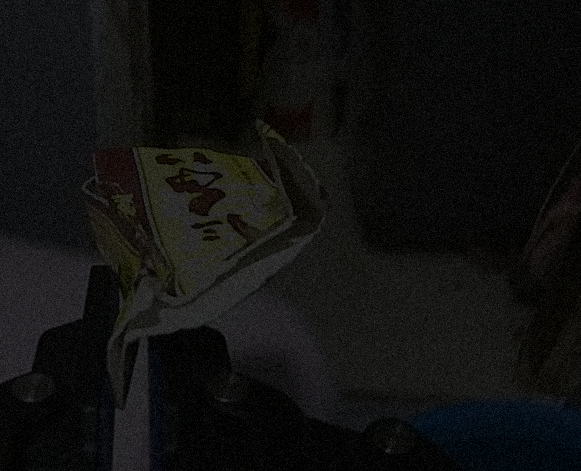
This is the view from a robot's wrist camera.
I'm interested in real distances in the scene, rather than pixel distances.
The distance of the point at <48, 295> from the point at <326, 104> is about 136 cm.
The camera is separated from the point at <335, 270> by 108 cm.
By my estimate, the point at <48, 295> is 23 cm from the camera.
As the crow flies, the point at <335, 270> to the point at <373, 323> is 16 cm.
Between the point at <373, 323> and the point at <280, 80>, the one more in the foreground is the point at <373, 323>.
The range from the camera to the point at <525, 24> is 84 cm.
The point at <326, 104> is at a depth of 151 cm.
